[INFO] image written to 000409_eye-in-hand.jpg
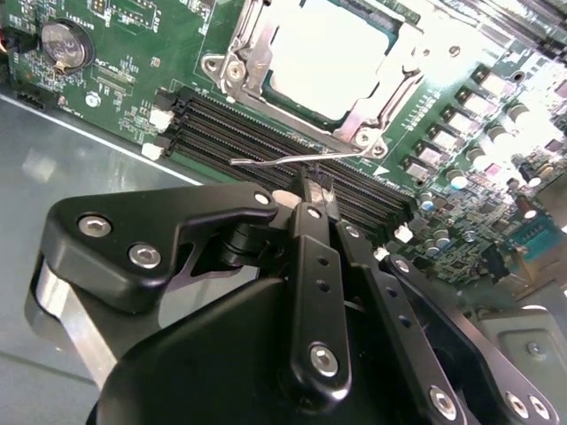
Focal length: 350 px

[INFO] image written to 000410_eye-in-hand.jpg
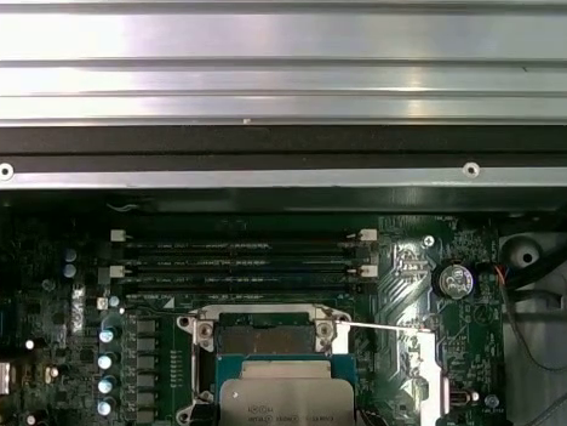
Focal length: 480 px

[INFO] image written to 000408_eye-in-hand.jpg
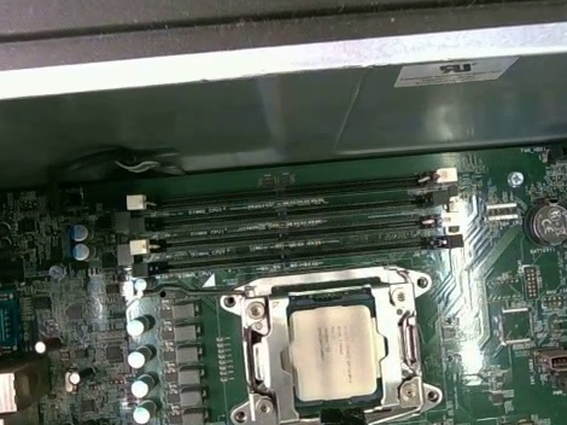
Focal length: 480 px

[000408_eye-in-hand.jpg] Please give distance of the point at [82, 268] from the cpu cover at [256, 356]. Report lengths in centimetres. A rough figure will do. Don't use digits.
nine centimetres
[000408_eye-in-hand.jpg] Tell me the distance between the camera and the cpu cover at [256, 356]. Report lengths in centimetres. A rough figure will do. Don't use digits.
twenty-two centimetres
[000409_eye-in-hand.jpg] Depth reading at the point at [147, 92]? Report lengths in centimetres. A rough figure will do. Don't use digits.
eighteen centimetres
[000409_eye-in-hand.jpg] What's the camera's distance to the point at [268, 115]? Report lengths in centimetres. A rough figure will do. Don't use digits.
eighteen centimetres
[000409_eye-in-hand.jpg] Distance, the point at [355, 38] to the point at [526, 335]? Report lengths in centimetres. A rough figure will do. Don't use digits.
sixteen centimetres
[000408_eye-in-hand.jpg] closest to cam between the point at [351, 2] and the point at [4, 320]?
the point at [351, 2]
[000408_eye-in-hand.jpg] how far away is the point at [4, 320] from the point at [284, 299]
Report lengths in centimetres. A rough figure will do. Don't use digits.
thirteen centimetres
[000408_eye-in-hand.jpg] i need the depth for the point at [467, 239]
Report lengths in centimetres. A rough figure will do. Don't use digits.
twenty-three centimetres
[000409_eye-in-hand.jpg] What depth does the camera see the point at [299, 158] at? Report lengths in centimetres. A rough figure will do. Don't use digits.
nineteen centimetres
